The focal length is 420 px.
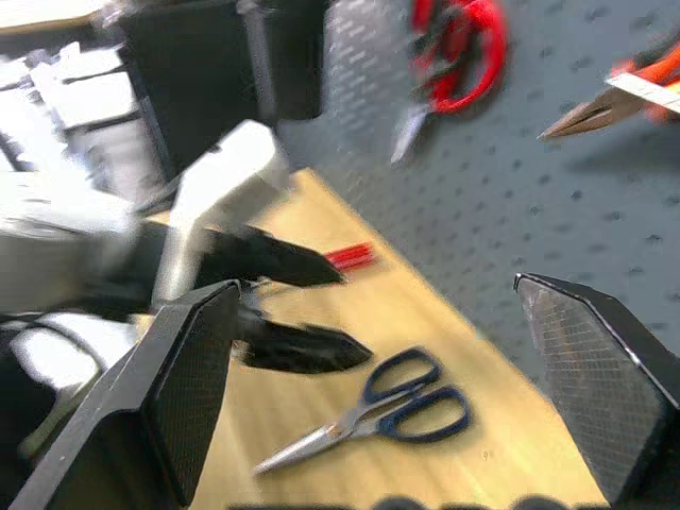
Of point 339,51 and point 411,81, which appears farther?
point 339,51

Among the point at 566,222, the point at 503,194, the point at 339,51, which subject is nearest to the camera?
the point at 566,222

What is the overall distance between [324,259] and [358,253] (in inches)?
8.10

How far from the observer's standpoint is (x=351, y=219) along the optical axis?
0.557 m

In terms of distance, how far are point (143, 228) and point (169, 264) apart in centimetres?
2.4

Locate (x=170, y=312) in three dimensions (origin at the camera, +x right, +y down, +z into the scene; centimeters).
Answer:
(-3.2, 1.1, 8.0)

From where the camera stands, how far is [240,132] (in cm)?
21.2

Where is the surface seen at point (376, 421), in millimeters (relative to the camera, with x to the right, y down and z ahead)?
(34, 134, 336)

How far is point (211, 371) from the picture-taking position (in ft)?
0.278

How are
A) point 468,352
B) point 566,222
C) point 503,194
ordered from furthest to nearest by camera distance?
point 468,352 > point 503,194 > point 566,222

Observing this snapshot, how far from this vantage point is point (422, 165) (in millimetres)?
384

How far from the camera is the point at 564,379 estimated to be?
0.085 meters

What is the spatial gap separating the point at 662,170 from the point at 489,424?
222 millimetres

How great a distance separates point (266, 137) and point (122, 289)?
0.100 m

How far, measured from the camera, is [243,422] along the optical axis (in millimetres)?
349

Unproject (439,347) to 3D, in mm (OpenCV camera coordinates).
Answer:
(98, 87, 393)

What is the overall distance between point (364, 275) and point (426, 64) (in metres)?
0.238

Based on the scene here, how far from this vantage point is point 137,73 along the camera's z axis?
754 millimetres

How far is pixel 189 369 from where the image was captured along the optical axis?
7.4cm

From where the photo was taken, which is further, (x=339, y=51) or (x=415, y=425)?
(x=339, y=51)

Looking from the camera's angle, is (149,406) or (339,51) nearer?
(149,406)

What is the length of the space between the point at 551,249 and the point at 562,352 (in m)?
0.228

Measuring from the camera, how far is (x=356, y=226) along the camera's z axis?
1.783ft
